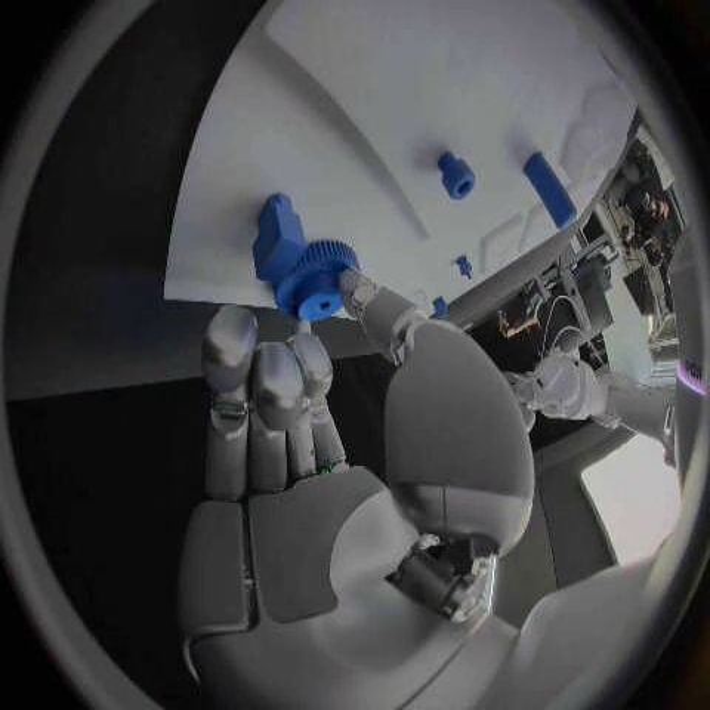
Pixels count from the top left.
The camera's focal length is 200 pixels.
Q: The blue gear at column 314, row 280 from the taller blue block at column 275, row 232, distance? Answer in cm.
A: That's roughly 5.6 cm.
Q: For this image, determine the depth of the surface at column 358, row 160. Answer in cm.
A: It's 7.0 cm away.
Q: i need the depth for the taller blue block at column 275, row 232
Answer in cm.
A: It's roughly 6.3 cm from the lens.
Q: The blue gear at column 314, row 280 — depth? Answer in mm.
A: It's roughly 119 mm from the lens.
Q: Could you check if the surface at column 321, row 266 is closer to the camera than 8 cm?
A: nope
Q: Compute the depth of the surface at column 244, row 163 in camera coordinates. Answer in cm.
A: I'd estimate 5.4 cm.
